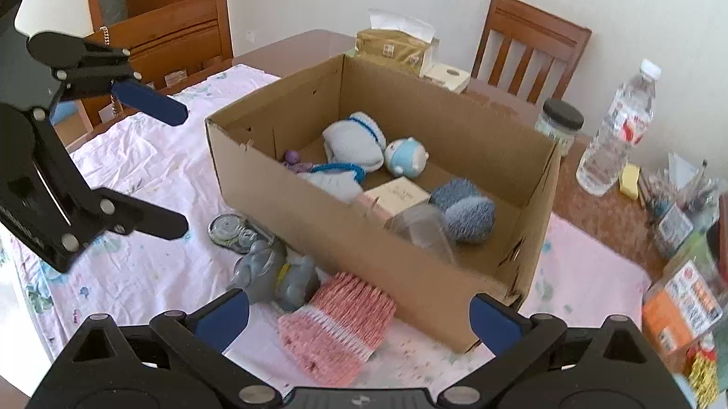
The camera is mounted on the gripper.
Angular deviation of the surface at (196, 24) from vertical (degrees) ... 13
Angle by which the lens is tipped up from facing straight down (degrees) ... 45
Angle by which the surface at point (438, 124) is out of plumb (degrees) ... 1
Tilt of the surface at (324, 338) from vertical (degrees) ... 82
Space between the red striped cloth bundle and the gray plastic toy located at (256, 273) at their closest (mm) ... 23
